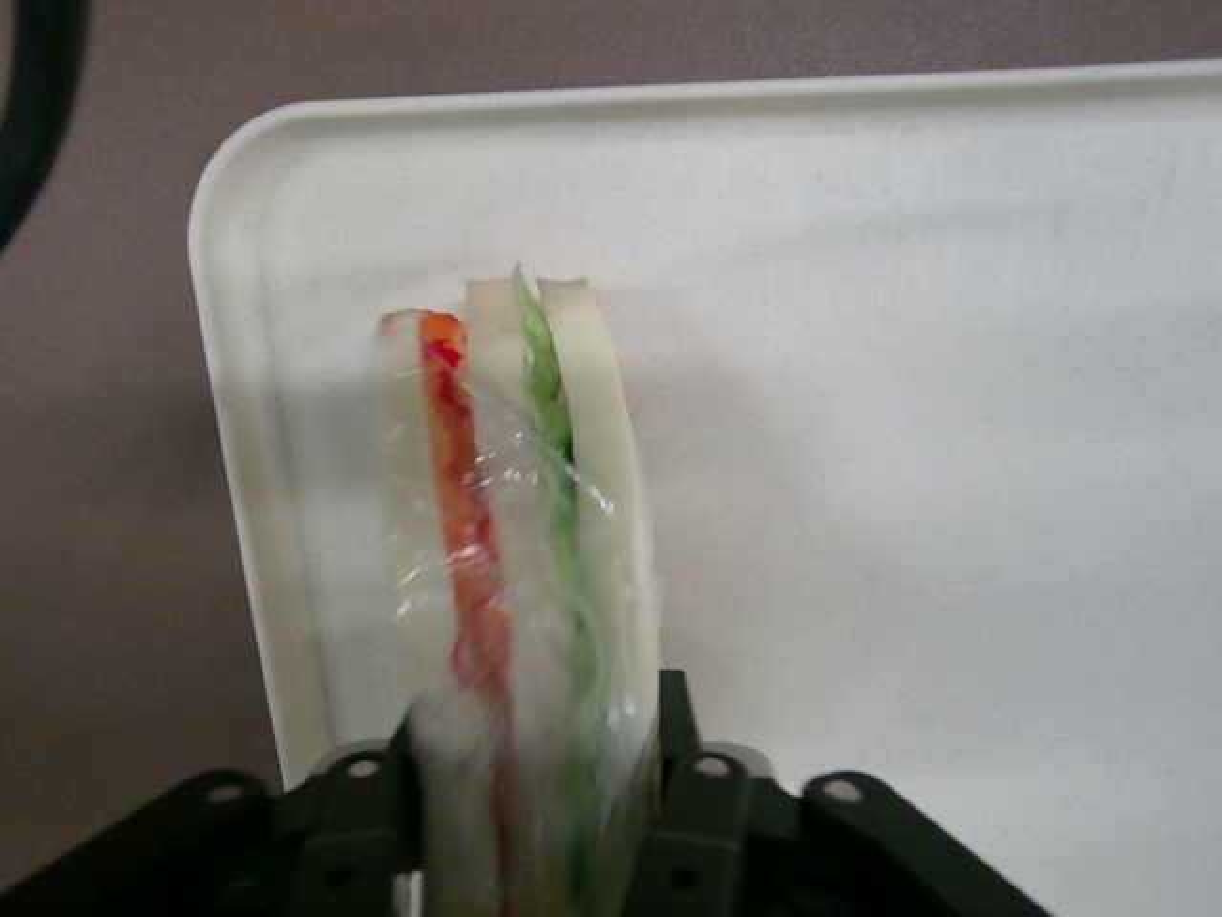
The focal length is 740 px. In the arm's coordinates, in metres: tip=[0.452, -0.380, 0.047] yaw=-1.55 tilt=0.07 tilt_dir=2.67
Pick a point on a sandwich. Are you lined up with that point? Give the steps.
Sandwich: pixel (516, 535)
Where the gripper would land: (561, 705)
Offset right in the image ≈ -0.004 m
Offset up in the image ≈ 0.049 m
Image right, in the arm's axes = (cos(yaw), sin(yaw)) = (cos(-1.55), sin(-1.55)) = (0.021, -1.000)
Image up, in the arm's axes = (-sin(yaw), cos(yaw)) = (1.000, 0.021)
Move = offset right × image right + offset up × image up = -0.004 × (0.021, -1.000) + 0.049 × (1.000, 0.021) = (0.049, 0.005) m
Goal = tip + move = (0.452, -0.380) + (0.049, 0.005) = (0.501, -0.375) m
Distance to move = √(0.049² + 0.005²) = 0.049 m
Lined up (within 0.02 m)? 0.049 ≥ 0.02, so no
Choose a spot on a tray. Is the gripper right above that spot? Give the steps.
Tray: pixel (919, 381)
Where the gripper would land: (561, 705)
Offset right in the image ≈ 0.088 m
Offset up in the image ≈ 0.066 m
Image right, in the arm's axes = (cos(yaw), sin(yaw)) = (cos(-1.55), sin(-1.55)) = (0.021, -1.000)
Image up, in the arm's axes = (-sin(yaw), cos(yaw)) = (1.000, 0.021)
Move = offset right × image right + offset up × image up = 0.088 × (0.021, -1.000) + 0.066 × (1.000, 0.021) = (0.068, -0.087) m
Goal = tip + move = (0.452, -0.380) + (0.068, -0.087) = (0.520, -0.467) m
Distance to move = √(0.068² + (-0.087)²) = 0.110 m
Lined up (within 0.02 m)? 0.110 ≥ 0.02, so no
